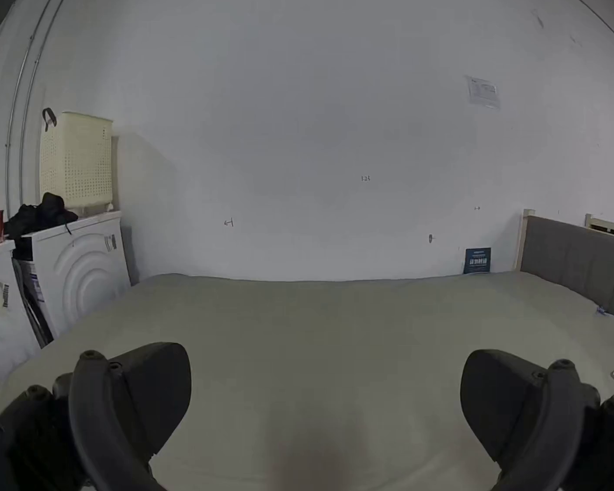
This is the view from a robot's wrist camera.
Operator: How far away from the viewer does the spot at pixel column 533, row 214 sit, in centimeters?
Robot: 97.0cm.
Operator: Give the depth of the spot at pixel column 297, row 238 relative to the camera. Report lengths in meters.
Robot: 1.150m.
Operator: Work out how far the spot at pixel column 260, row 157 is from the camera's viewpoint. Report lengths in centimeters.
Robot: 107.5cm.
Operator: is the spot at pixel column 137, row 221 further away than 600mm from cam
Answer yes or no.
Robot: Yes.
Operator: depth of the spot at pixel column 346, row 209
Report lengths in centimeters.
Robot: 110.8cm.
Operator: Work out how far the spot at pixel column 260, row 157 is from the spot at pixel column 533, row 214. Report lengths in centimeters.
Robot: 147.7cm.
